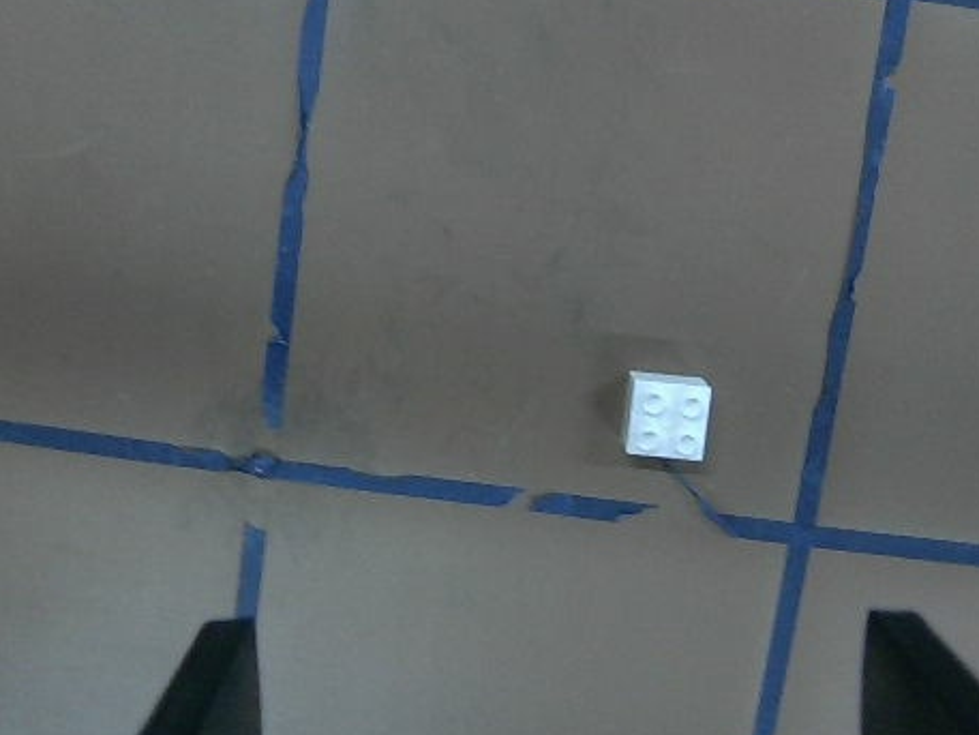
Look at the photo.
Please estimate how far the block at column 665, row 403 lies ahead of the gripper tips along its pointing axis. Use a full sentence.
The axial distance from the jaws to the block at column 665, row 403 is 24.7 centimeters.
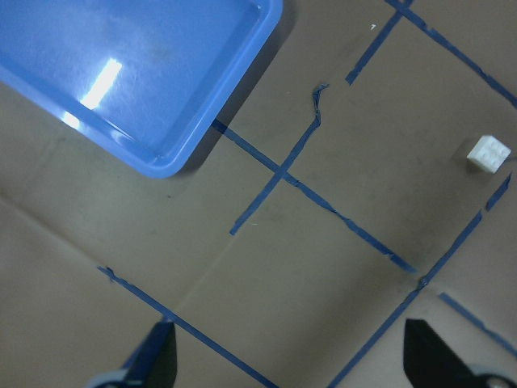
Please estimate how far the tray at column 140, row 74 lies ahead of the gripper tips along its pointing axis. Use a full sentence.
The axial distance from the jaws to the tray at column 140, row 74 is 31.5 centimeters.
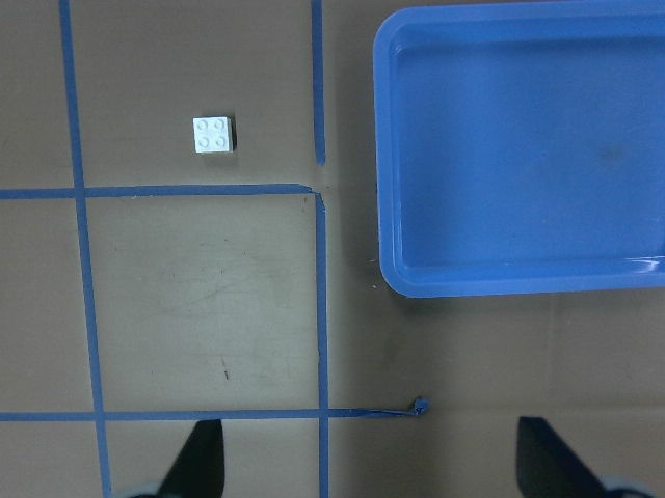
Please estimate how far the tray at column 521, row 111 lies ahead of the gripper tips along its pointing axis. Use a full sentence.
The axial distance from the jaws to the tray at column 521, row 111 is 33.0 centimeters.
